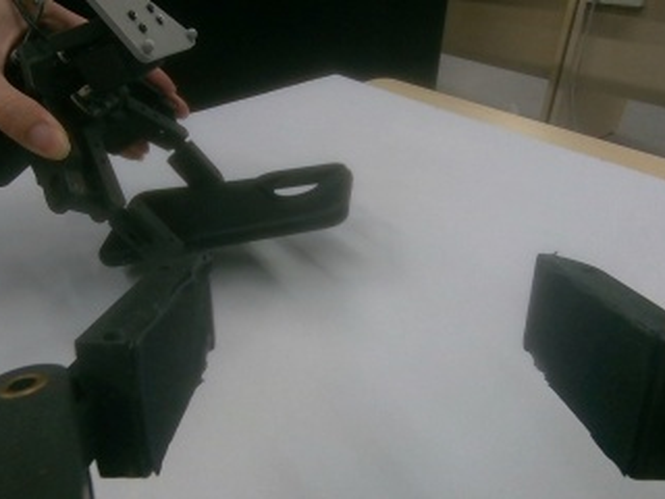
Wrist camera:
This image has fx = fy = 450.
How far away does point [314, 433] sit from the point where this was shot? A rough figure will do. 21cm from the camera.
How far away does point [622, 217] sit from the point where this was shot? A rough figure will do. 34cm from the camera.
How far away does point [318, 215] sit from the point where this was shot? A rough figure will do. 26cm from the camera.
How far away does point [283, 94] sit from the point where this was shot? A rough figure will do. 59cm from the camera.
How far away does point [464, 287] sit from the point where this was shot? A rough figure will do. 28cm from the camera.
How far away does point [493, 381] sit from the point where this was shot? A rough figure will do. 23cm from the camera.
